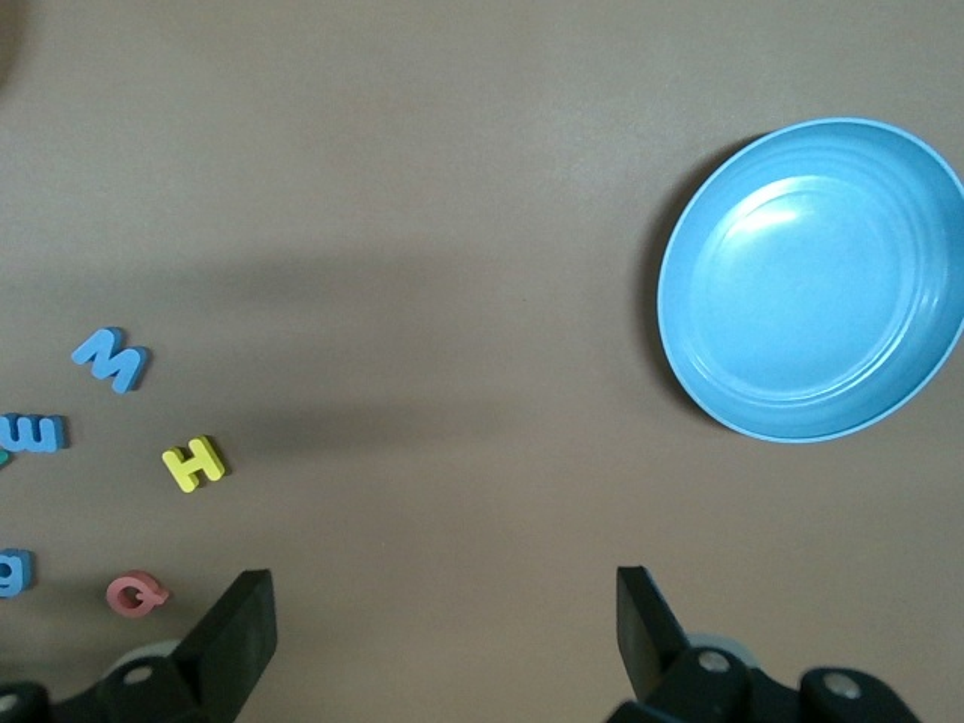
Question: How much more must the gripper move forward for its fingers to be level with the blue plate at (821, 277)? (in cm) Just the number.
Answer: 21.8

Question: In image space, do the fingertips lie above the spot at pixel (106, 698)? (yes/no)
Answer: Yes

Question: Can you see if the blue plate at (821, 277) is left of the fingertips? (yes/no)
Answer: No

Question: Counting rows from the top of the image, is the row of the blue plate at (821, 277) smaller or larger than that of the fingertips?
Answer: Smaller

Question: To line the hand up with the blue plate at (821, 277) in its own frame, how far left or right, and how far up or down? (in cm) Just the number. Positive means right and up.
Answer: [22.9, 9.0]

